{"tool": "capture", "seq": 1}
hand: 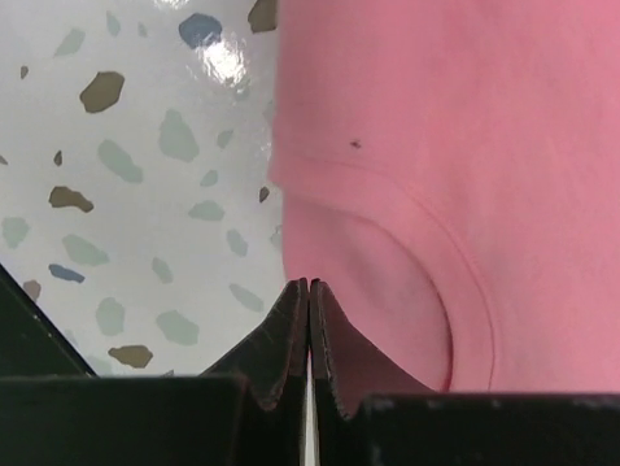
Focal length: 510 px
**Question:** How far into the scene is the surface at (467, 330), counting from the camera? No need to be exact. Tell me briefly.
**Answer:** It's 200 mm away.

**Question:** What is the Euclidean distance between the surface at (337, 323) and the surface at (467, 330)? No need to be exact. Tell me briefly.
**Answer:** About 111 mm, straight-line.

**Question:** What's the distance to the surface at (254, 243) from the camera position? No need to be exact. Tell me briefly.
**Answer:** 204 mm from the camera.

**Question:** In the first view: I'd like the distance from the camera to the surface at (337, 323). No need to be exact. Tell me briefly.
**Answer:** Approximately 106 mm.

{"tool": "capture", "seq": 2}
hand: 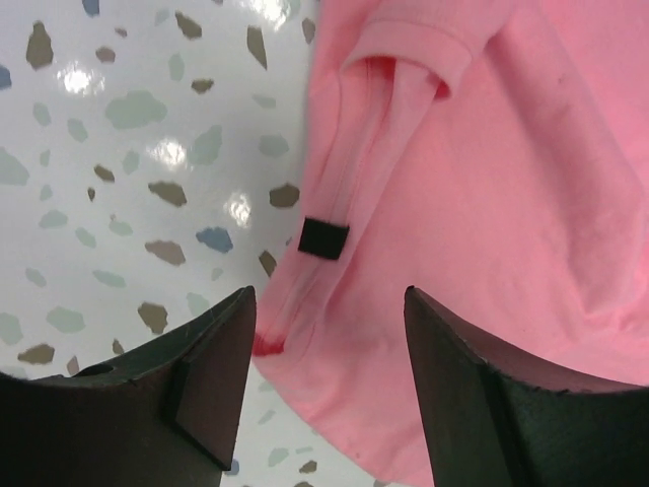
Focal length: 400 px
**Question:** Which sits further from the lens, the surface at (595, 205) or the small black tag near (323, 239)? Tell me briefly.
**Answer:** The surface at (595, 205) is farther.

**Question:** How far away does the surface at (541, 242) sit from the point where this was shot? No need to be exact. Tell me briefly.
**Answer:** 217 mm.

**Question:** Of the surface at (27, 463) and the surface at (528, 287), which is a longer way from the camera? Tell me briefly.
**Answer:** The surface at (528, 287), I'd say.

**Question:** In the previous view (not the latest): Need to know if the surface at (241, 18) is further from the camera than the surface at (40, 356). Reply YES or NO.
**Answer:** NO

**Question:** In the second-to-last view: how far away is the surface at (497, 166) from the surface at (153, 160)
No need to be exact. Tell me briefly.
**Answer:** Around 129 mm, point to point.

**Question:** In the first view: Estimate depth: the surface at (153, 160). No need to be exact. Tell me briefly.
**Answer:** Roughly 199 mm from the viewpoint.

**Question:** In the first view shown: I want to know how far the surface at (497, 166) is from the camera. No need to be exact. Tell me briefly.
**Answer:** 182 mm or so.

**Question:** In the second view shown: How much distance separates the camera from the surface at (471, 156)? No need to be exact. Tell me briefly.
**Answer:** The camera is 201 mm from the surface at (471, 156).

